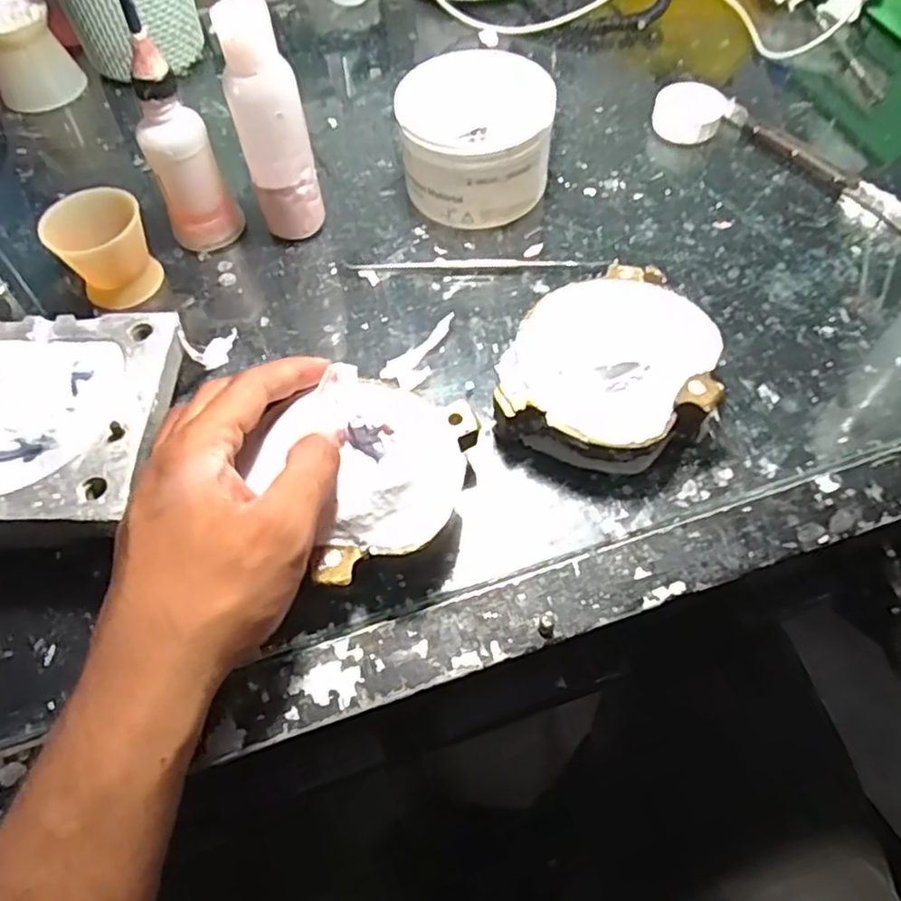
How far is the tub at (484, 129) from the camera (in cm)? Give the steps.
Edges: (475, 48), (474, 230)
Physical span ≈ 11.1 cm
Span in the image = √((475 - 474)² + (230 - 48)²) = 182 px
Focal length ≈ 670 px
Depth = focal length · physical span / span in the image = 670 · 11.1 / 182 = 40.9 cm
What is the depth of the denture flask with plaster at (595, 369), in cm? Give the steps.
Edges: (493, 391), (724, 391)
Physical span ≈ 11.6 cm
Span in the image = 724 - 493 = 231 px
Depth = focal length · physical span / span in the image = 670 · 11.6 / 231 = 33.6 cm
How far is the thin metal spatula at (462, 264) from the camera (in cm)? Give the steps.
Edges: (345, 265), (609, 265)
Physical span ≈ 15.8 cm
Span in the image = 609 - 345 = 264 px
Depth = focal length · physical span / span in the image = 670 · 15.8 / 264 = 40.1 cm
